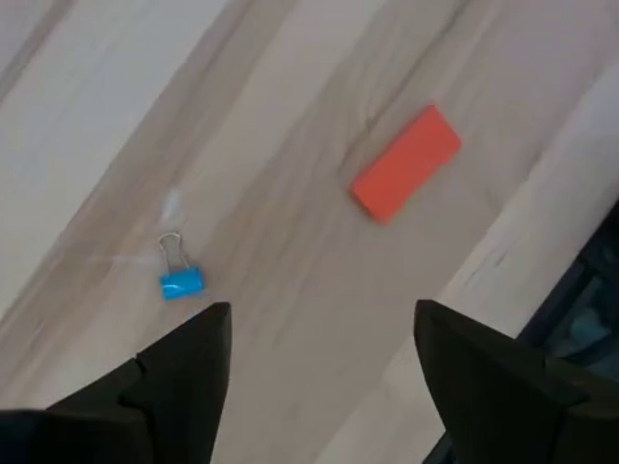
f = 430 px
Should the end effector go left or right so it's aligned with the small blue binder clip? Use a full sentence. -> The side of the gripper that the small blue binder clip is on is the left.
Should the end effector go left or right so it's aligned with the red eraser? Use a full sentence. -> The side of the gripper that the red eraser is on is the right.
How far forward until the jaws are level with the small blue binder clip, in cm? Use a full sentence. -> Along where the gripper points, the separation between its tips and the small blue binder clip is 4.9 centimetres.
would 10 centimetres of forward travel leave the gripper short of the red eraser
(Y/N) -> N
